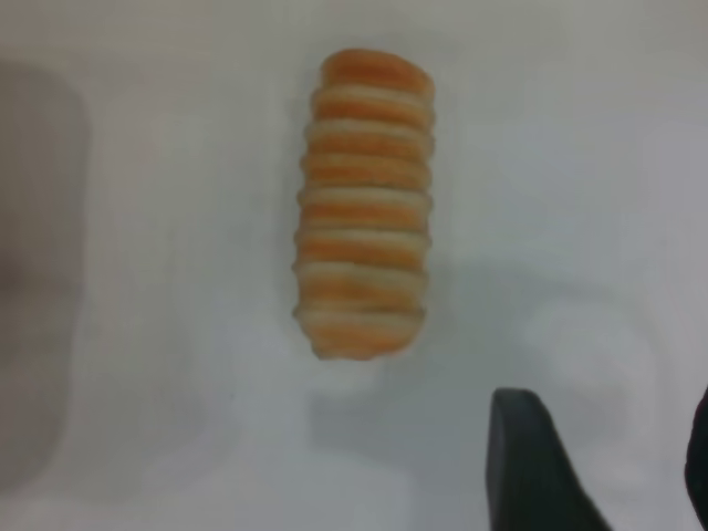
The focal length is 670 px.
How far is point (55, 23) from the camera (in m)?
0.35
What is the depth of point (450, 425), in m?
0.34
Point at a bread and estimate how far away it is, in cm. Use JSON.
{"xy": [362, 240], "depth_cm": 30.1}
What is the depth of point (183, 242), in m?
0.34
